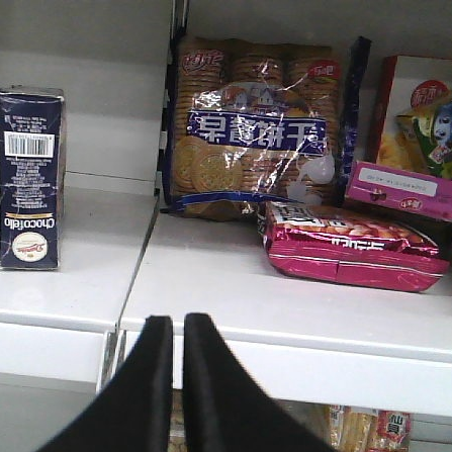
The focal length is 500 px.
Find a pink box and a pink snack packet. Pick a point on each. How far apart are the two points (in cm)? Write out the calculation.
Pink box: pixel (429, 196), depth ~ 40.7 cm
Pink snack packet: pixel (325, 243), depth ~ 36.0 cm
Gap across the image ~ 10.4 cm
Depth gap = 40.7 - 36.0 = 4.7 cm
Straight-line distance = sqrt(gap across the image**2 + depth gap**2) = sqrt(10.4**2 + 4.7**2) = 11.4 cm
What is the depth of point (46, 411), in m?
0.666
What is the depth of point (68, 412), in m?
0.667
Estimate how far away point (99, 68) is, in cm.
58.2
